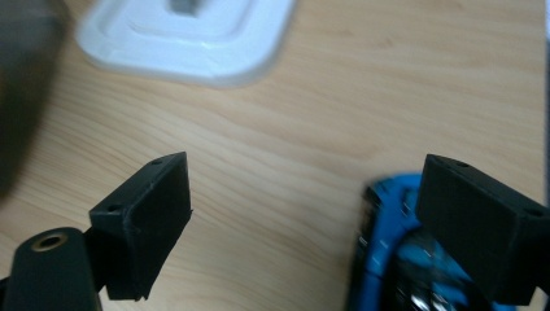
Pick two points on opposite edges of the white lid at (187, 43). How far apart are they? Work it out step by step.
Actual size ≈ 16.1 cm
Edge pixels: (79, 43), (279, 43)
Size in the image = 279 − 79 = 200 px
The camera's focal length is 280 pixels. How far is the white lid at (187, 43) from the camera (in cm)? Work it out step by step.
Depth = focal length × actual size / size in the image = 280 × 16.1 / 200 = 22.5 cm
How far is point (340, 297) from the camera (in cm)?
14.2
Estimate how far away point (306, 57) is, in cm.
21.8
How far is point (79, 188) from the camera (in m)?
0.177
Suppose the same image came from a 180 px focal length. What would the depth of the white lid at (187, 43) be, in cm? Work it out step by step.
Depth = focal length × actual size / size in the image = 180 × 16.1 / 200 = 14.5 cm
